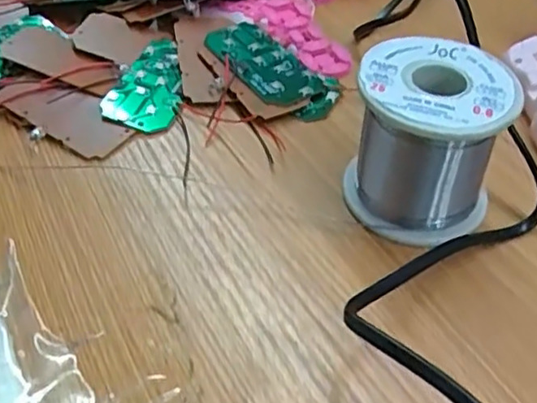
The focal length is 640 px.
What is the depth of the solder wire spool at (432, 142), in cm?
26.7
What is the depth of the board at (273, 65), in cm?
35.6
